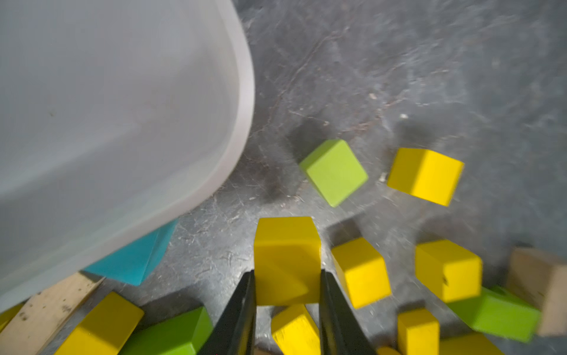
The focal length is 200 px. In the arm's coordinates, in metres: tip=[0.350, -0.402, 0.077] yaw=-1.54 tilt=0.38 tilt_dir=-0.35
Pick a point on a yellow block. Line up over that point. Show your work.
Yellow block: pixel (359, 261)
Where the gripper would land: (286, 284)
Gap right in the picture ≈ 0.058 m
Gap up in the picture ≈ -0.014 m (as if seen from straight overhead; perspective puts the point's pixel above the landing spot)
Picture right, in the arm's axes = (cos(yaw), sin(yaw)) = (cos(-1.54), sin(-1.54)) = (0.031, -1.000)
Picture up, in the arm's axes = (-sin(yaw), cos(yaw)) = (1.000, 0.031)
Move = gap right × picture right + gap up × picture up = 0.058 × (0.031, -1.000) + (-0.014) × (1.000, 0.031) = (-0.012, -0.058) m
Goal = tip + move = (0.350, -0.402) + (-0.012, -0.058) = (0.338, -0.460) m
Distance to move = √((-0.012)² + (-0.058)²) = 0.059 m
Already lined up (within 0.02 m)? 0.059 ≥ 0.02, so no
